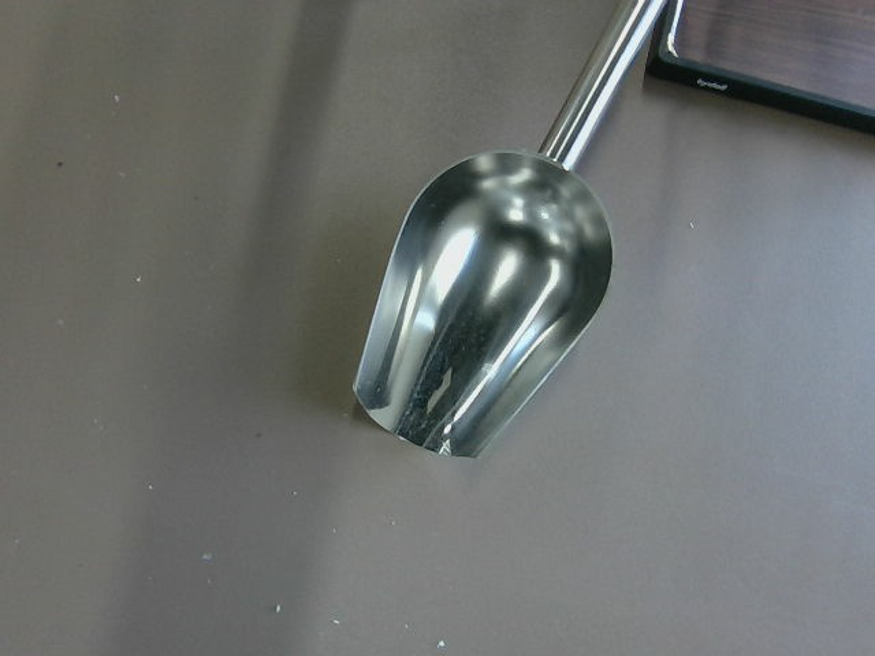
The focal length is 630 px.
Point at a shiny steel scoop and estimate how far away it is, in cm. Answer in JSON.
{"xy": [484, 315], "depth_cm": 29.9}
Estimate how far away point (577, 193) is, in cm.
27.9
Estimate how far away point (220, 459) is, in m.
0.309
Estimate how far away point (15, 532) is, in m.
0.301
